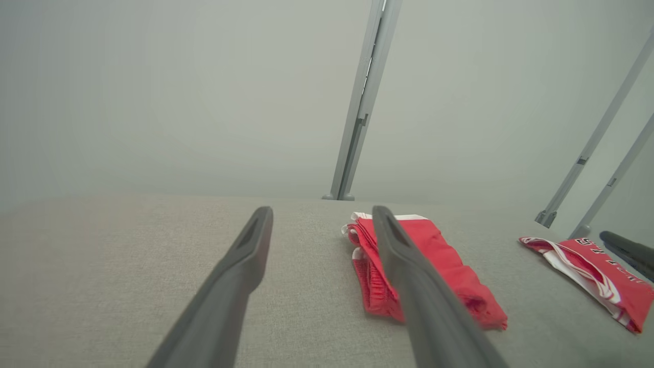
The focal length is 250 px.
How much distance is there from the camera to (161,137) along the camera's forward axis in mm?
594

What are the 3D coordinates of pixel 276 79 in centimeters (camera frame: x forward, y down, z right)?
(61.8, -28.8, -13.0)

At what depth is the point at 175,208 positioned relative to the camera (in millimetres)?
367

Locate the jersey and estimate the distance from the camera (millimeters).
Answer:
[587,260], 398 millimeters

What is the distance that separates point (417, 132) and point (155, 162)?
751 mm

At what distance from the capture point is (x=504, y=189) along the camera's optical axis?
1.002 meters

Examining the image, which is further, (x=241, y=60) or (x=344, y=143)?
(x=344, y=143)

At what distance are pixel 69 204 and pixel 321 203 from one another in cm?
37.7

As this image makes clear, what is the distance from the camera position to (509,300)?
12.37 inches

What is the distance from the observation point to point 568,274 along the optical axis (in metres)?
0.379

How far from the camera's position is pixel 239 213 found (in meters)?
0.382

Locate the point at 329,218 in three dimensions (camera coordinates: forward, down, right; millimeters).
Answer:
(421, 39, 3)

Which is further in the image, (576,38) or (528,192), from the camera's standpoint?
(528,192)

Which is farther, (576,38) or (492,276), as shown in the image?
(576,38)

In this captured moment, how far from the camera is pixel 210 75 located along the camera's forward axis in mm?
570

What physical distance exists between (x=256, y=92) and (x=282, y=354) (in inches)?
23.00

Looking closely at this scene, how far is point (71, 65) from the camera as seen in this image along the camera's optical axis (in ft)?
1.559

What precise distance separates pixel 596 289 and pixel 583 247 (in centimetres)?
13.9
